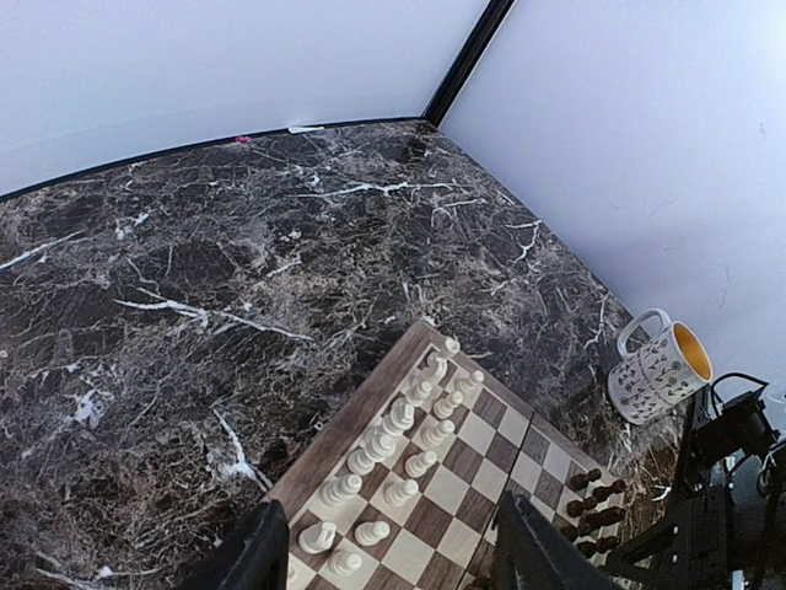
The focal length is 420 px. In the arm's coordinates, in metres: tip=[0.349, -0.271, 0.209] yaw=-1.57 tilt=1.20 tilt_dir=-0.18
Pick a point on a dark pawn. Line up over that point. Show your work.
Dark pawn: at (580, 479)
Where the gripper would land: (265, 572)
Error right in the picture ≈ 0.264 m
Error up in the picture ≈ 0.079 m
Picture right, in the arm's axes = (cos(yaw), sin(yaw)) = (cos(-1.57), sin(-1.57)) = (0.001, -1.000)
Picture up, in the arm's axes = (-sin(yaw), cos(yaw)) = (1.000, 0.001)
Move = error right × picture right + error up × picture up = 0.264 × (0.001, -1.000) + 0.079 × (1.000, 0.001) = (0.079, -0.264) m
Goal = tip + move = (0.349, -0.271) + (0.079, -0.264) = (0.428, -0.535) m
Length of the move = √(0.079² + (-0.264)²) = 0.276 m
Lined up already (within 0.02 m)? 0.276 ≥ 0.02, so no
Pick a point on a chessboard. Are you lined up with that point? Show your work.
Chessboard: at (500, 448)
Where the gripper would land: (265, 572)
Error right in the picture ≈ 0.179 m
Error up in the picture ≈ 0.108 m
Picture right, in the arm's axes = (cos(yaw), sin(yaw)) = (cos(-1.57), sin(-1.57)) = (0.001, -1.000)
Picture up, in the arm's axes = (-sin(yaw), cos(yaw)) = (1.000, 0.001)
Move = error right × picture right + error up × picture up = 0.179 × (0.001, -1.000) + 0.108 × (1.000, 0.001) = (0.108, -0.179) m
Goal = tip + move = (0.349, -0.271) + (0.108, -0.179) = (0.457, -0.450) m
Length of the move = √(0.108² + (-0.179)²) = 0.209 m
Lined up (within 0.02 m)? 0.209 ≥ 0.02, so no
